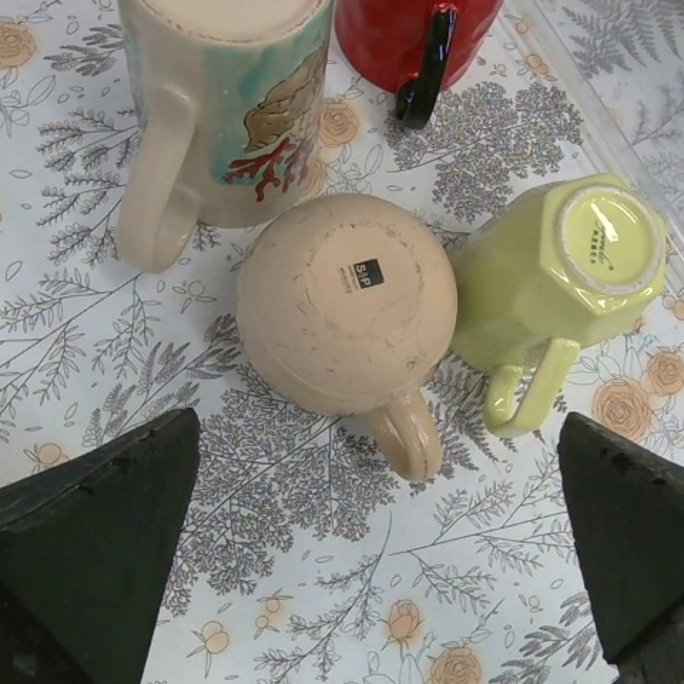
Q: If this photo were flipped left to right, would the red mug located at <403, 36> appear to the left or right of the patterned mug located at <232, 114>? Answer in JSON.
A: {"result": "left"}
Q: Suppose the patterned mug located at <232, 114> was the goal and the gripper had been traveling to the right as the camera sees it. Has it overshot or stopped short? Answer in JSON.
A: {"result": "overshot"}
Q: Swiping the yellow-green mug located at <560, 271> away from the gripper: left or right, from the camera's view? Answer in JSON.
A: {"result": "right"}
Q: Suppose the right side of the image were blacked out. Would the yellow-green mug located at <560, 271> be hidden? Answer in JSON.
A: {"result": "yes"}
